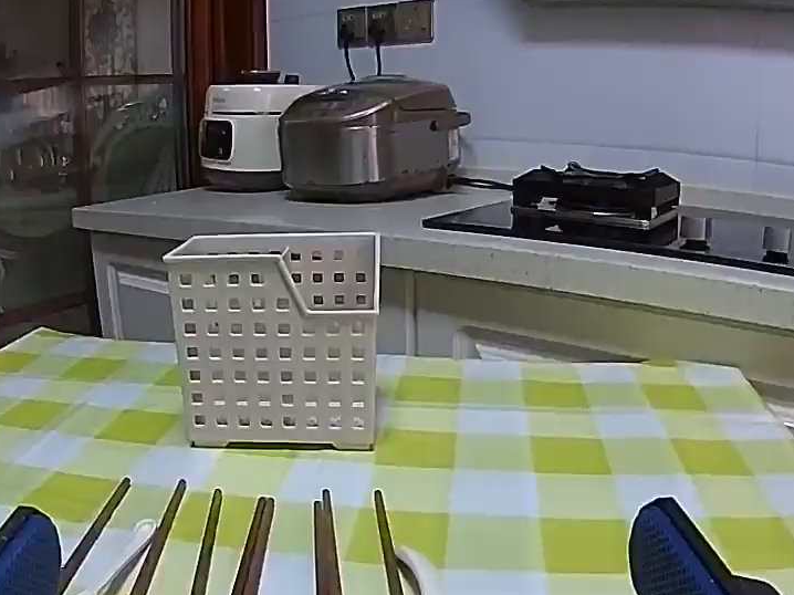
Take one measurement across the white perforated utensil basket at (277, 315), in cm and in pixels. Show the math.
True span ≈ 14.1 cm
Edges: (176, 339), (375, 340)
Apparent span = √((375 − 176)² + (340 − 339)²) = 199 px
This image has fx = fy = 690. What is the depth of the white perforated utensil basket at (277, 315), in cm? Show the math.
Depth = focal length × true span / apparent span = 690 × 14.1 / 199 = 48.9 cm
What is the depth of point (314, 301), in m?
0.540
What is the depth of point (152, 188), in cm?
166.1
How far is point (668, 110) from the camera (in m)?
1.106
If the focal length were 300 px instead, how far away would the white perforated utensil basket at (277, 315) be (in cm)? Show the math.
Depth = focal length × true span / apparent span = 300 × 14.1 / 199 = 21.3 cm
